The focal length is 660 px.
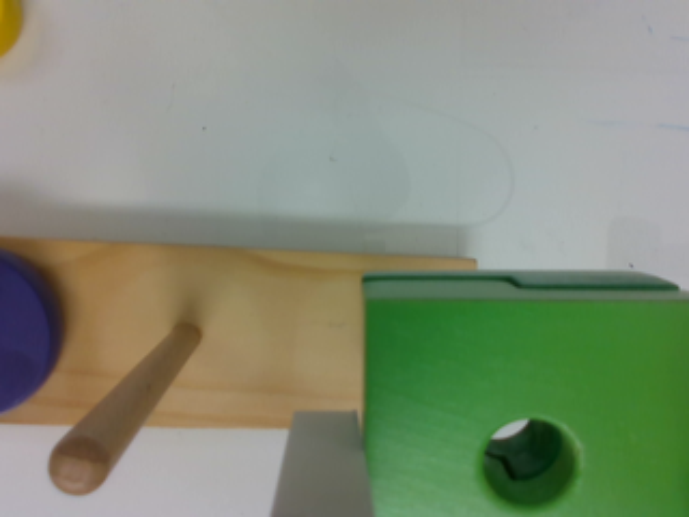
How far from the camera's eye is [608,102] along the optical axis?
1.128 ft

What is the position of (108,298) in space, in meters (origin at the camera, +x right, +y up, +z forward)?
(-0.111, -0.019, 0.311)

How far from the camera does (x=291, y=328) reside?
31.8 centimetres

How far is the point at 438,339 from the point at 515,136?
0.837ft

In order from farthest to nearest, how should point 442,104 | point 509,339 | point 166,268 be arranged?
point 442,104, point 166,268, point 509,339

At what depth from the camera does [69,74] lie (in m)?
0.324

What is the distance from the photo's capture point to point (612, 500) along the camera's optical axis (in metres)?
0.111

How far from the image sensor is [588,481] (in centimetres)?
11.1

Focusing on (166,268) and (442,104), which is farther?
(442,104)

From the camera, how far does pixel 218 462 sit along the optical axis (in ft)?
1.107

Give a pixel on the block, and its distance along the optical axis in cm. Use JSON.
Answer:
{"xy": [453, 378], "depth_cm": 10.9}

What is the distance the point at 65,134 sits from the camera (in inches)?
12.79

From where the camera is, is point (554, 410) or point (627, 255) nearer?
point (554, 410)

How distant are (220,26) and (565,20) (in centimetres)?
17.4

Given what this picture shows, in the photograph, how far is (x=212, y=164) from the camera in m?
0.330

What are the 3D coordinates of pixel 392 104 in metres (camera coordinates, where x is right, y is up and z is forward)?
(0.024, 0.077, 0.335)

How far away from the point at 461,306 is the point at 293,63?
0.824ft

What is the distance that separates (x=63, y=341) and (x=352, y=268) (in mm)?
139
